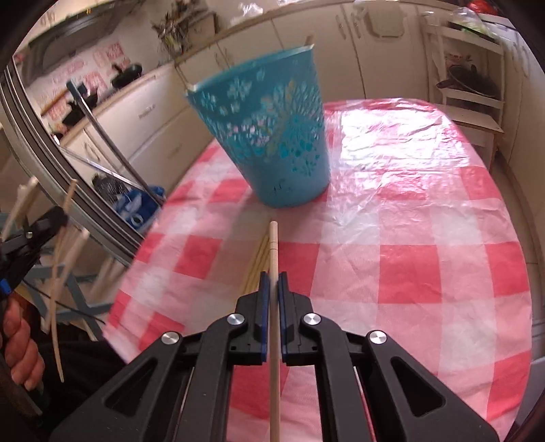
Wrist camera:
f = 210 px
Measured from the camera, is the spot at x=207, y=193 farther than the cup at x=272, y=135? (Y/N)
Y.
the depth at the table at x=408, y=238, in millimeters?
164
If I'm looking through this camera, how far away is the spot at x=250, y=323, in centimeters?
8.1
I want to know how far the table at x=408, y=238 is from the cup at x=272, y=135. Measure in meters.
0.152
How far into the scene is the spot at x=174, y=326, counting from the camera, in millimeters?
186
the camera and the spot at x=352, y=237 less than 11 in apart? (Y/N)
Y.
